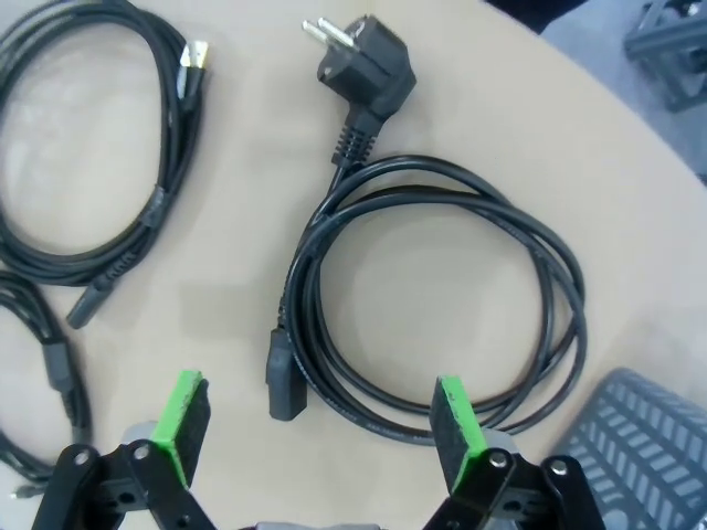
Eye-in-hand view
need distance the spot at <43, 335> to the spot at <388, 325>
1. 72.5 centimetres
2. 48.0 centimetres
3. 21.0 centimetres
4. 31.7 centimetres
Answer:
3
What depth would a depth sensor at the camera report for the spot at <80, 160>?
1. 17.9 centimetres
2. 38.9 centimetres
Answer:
1
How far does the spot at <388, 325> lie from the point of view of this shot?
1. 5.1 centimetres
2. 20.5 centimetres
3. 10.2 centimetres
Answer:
2
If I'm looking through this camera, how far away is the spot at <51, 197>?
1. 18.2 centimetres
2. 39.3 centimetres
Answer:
1
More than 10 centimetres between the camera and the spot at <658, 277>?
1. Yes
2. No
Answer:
1
